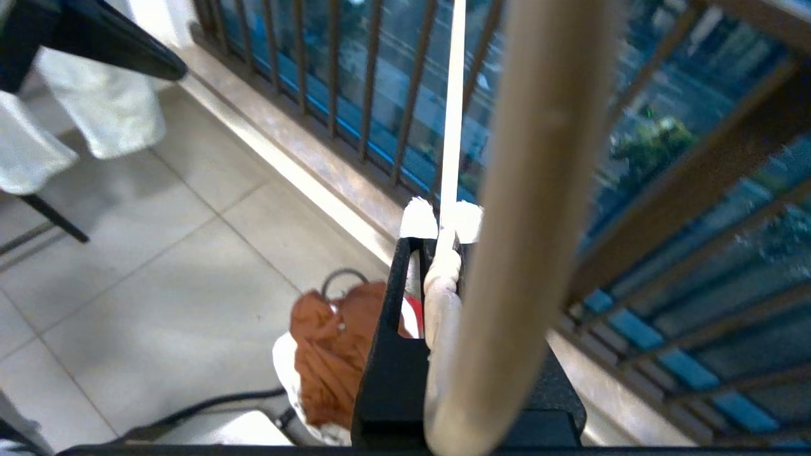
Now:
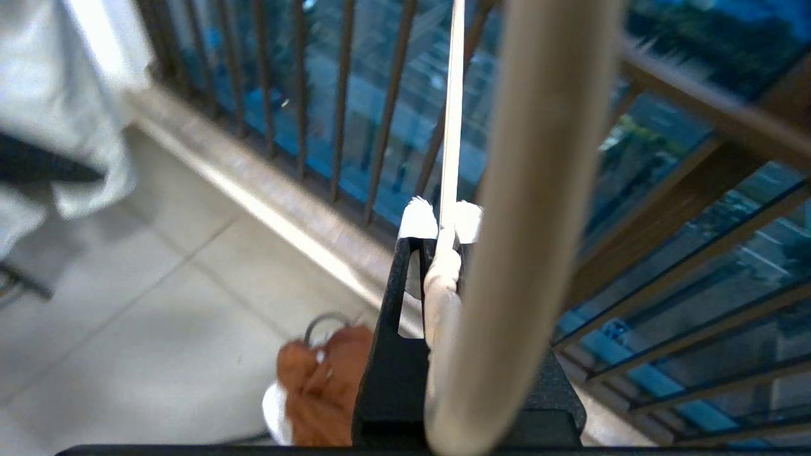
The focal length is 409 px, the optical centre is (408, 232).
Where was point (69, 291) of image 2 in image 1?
[103, 238]
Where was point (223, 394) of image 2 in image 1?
[240, 348]
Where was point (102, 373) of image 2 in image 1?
[128, 316]
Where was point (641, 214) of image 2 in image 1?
[691, 166]
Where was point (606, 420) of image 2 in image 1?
[637, 410]
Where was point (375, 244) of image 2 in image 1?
[398, 209]
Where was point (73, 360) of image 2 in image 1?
[102, 302]
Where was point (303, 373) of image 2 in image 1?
[316, 323]
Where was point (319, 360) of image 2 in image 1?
[333, 310]
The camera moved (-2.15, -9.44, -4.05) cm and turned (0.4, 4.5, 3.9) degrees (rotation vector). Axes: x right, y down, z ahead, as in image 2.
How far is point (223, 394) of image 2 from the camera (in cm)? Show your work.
In image 1: (240, 348)
Lens distortion: small
Corrected for the turn = (240, 348) rotated by (-0.4, -4.5, -3.9) degrees = (210, 368)
Disparity in y = 368 - 394 = -26 px
Pixels from centre = 368 - 232 = 136 px
Depth = (focal length * move down - pixels from centre * move ahead) / disparity = (409 * (-9.44) - 136 * (-4.05)) / (-26) = (-3860.96 - (-550.8)) / (-26) = -3310.16 / (-26) = 127.3 cm
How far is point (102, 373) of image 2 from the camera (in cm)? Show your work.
In image 1: (128, 316)
Lens distortion: small
Corrected for the turn = (128, 316) rotated by (-0.4, -4.5, -3.9) degrees = (85, 345)
Disparity in y = 345 - 373 = -28 px
Pixels from centre = 345 - 232 = 113 px
Depth = (focal length * move down - pixels from centre * move ahead) / disparity = (409 * (-9.44) - 113 * (-4.05)) / (-28) = (-3860.96 - (-457.65)) / (-28) = -3403.31 / (-28) = 121.5 cm
